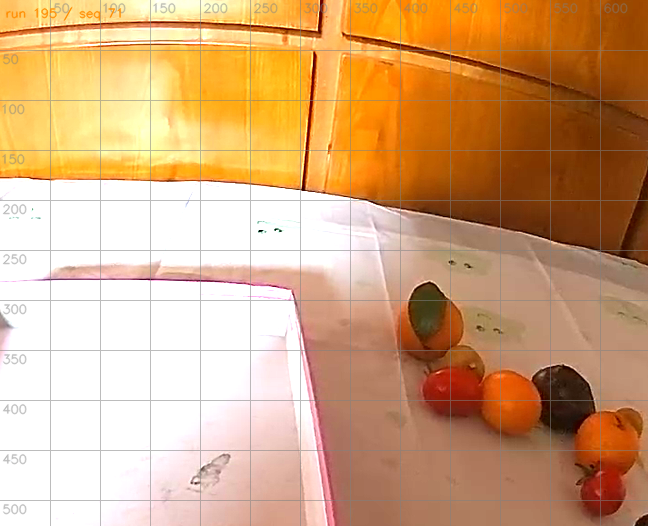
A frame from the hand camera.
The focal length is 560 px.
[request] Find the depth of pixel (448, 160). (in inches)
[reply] 22.5
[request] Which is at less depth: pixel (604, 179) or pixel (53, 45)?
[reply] pixel (53, 45)
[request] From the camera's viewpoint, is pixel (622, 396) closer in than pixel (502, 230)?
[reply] Yes.
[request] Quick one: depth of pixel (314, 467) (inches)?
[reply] 8.5
